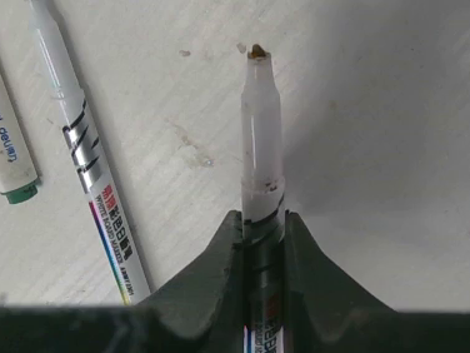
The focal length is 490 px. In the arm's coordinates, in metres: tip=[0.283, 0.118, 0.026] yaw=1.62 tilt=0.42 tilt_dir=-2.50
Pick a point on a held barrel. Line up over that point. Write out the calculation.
Held barrel: at (263, 198)
Spot straight below the gripper: (272, 206)
Gap right in the image ≈ 0.006 m
Gap up in the image ≈ 0.027 m
Image right, in the arm's axes = (cos(yaw), sin(yaw)) = (cos(1.62), sin(1.62)) = (-0.049, 0.999)
Image up, in the arm's axes = (-sin(yaw), cos(yaw)) = (-0.999, -0.049)
Move = gap right · image right + gap up · image up = 0.006 · (-0.049, 0.999) + 0.027 · (-0.999, -0.049) = (-0.027, 0.005) m
Target = tip + move = (0.283, 0.118) + (-0.027, 0.005) = (0.256, 0.123) m
Length of the move = √((-0.027)² + 0.005²) = 0.027 m
Lined up before the move (within 0.02 m)? 0.027 ≥ 0.02, so no
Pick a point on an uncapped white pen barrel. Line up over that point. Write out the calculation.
Uncapped white pen barrel: at (264, 129)
Spot straight below the gripper: (272, 206)
Gap right in the image ≈ 0.006 m
Gap up in the image ≈ 0.043 m
Image right, in the arm's axes = (cos(yaw), sin(yaw)) = (cos(1.62), sin(1.62)) = (-0.049, 0.999)
Image up, in the arm's axes = (-sin(yaw), cos(yaw)) = (-0.999, -0.049)
Move = gap right · image right + gap up · image up = 0.006 · (-0.049, 0.999) + 0.043 · (-0.999, -0.049) = (-0.043, 0.004) m
Target = tip + move = (0.283, 0.118) + (-0.043, 0.004) = (0.240, 0.122) m
Length of the move = √((-0.043)² + 0.004²) = 0.043 m
Lined up before the move (within 0.02 m)? 0.043 ≥ 0.02, so no
